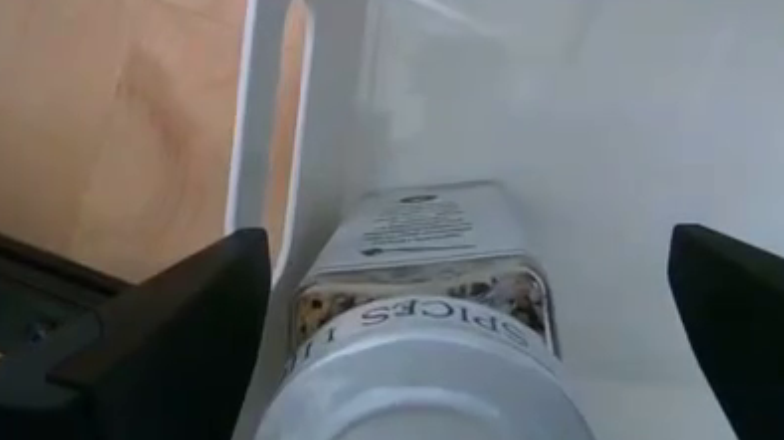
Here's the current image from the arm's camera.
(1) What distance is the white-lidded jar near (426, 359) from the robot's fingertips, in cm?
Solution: 3.5 cm.
